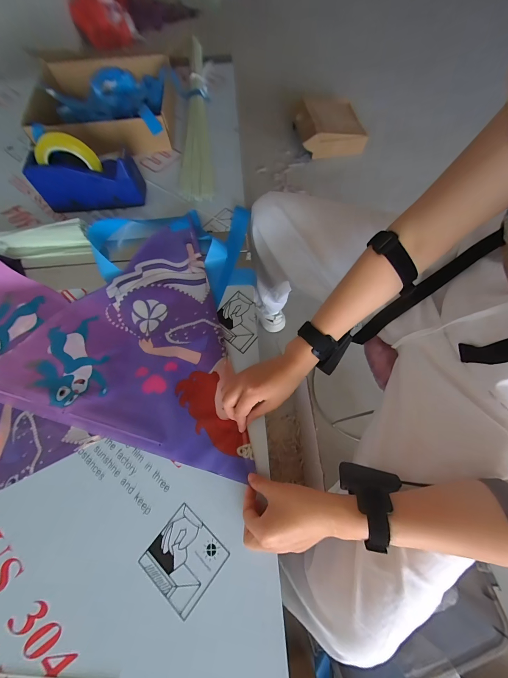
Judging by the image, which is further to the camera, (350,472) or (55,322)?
(55,322)

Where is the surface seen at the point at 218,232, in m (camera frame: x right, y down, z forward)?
(-0.078, -0.232, 0.562)

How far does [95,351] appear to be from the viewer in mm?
465

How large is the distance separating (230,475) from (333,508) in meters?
0.15

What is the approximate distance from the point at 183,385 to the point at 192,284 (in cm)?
19.5

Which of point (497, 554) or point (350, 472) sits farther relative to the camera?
point (350, 472)

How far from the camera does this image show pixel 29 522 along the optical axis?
1.218ft

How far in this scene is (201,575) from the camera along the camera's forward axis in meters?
0.34

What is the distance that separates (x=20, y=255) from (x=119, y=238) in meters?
0.21

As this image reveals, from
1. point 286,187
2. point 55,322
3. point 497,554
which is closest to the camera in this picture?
point 497,554

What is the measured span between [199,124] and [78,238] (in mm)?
472

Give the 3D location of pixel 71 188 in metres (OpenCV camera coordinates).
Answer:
(-0.387, -0.321, 0.549)

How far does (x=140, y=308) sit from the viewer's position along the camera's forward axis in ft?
1.59

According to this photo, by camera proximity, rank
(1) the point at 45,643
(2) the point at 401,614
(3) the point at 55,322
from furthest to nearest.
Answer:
(3) the point at 55,322
(1) the point at 45,643
(2) the point at 401,614

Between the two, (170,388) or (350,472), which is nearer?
(350,472)

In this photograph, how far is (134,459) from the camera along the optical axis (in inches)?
15.67

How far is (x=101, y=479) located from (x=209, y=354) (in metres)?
0.25

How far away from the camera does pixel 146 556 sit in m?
0.35

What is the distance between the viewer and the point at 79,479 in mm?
389

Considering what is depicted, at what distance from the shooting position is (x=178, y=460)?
0.39m

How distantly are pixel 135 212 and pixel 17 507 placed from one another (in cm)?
58.4

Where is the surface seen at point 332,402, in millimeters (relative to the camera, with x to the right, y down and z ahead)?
(247, 200, 811)

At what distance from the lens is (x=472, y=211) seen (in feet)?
0.80
